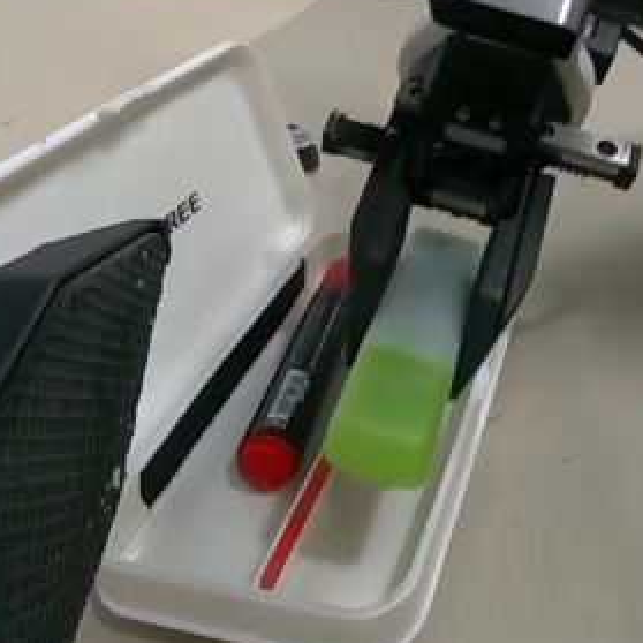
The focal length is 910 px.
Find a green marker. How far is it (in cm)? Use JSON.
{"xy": [397, 388], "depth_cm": 24.6}
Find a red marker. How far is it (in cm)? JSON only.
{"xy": [296, 376], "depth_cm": 28.4}
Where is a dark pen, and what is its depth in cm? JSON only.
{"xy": [220, 383], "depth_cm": 29.0}
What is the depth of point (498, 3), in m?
0.250
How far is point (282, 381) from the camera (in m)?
0.284
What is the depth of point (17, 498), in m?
0.065
